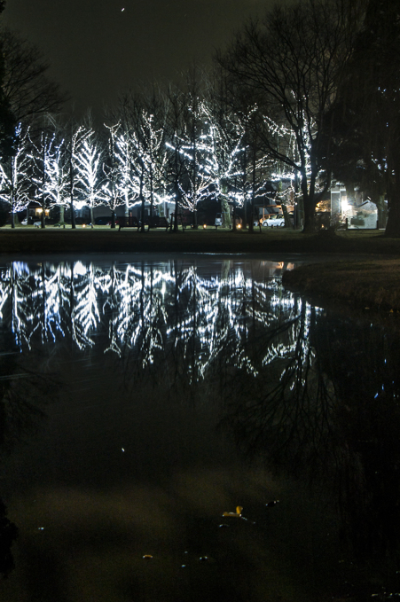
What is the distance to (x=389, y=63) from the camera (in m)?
27.0

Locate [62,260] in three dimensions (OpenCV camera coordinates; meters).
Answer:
(-5.37, -1.59, 29.46)

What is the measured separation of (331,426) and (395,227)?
113 feet

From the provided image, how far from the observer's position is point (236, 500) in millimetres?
4742

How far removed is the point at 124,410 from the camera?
6.88m

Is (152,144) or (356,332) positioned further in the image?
(152,144)

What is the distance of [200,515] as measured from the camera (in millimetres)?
4516

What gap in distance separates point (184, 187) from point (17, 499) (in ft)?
217

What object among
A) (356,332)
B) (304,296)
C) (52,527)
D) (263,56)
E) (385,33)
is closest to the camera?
(52,527)

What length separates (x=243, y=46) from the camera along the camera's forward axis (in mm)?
42556

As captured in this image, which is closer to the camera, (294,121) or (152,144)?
(294,121)

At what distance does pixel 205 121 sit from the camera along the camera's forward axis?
6127 centimetres

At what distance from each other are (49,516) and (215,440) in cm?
183

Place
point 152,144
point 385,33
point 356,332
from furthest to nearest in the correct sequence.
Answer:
point 152,144 > point 385,33 > point 356,332

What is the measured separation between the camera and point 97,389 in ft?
25.2

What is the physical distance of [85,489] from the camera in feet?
16.0

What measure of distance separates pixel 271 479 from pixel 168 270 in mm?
19090

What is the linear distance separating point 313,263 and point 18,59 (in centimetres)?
3913

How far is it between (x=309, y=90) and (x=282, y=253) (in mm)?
13646

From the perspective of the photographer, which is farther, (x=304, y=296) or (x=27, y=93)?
(x=27, y=93)

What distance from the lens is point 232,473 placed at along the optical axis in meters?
5.25

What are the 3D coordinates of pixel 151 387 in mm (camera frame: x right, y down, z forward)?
(-499, 875, 7813)

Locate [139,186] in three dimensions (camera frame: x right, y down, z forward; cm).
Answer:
(-580, -1100, 7230)
